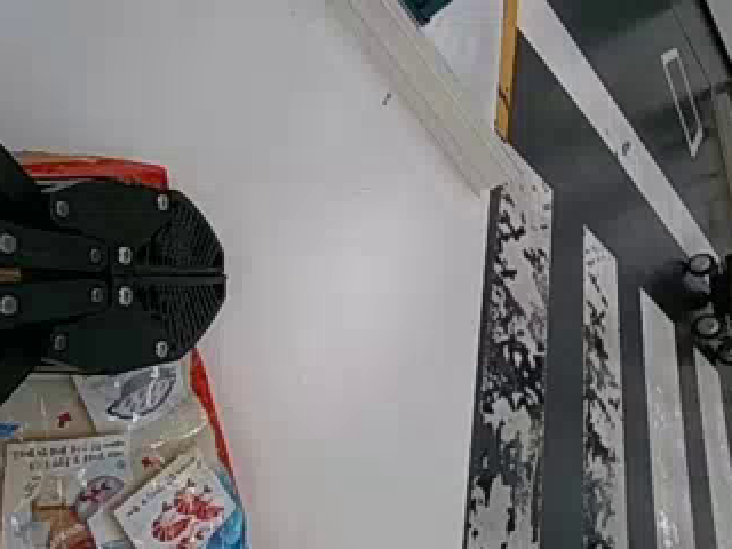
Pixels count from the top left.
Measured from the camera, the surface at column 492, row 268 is 1.850 metres away.
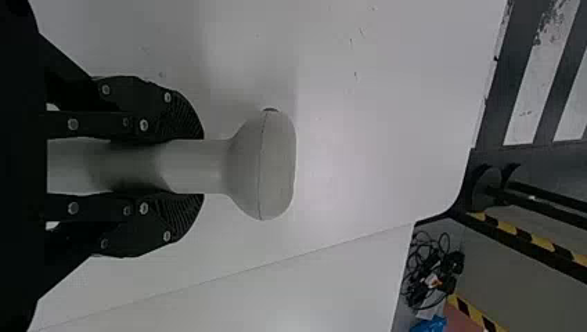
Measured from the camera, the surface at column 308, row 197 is 0.290 metres away.
